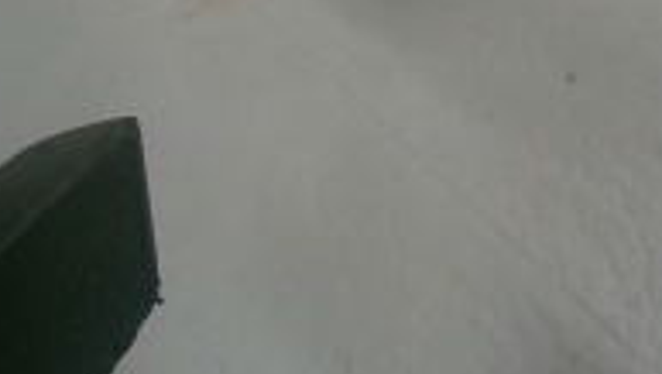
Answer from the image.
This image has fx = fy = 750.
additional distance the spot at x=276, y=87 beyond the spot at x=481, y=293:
44 mm.
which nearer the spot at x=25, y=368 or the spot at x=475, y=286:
The spot at x=25, y=368.
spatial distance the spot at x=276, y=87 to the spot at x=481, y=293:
82 mm.
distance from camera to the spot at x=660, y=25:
189 mm.
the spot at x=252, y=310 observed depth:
175 mm.
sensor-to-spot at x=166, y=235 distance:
191 mm.
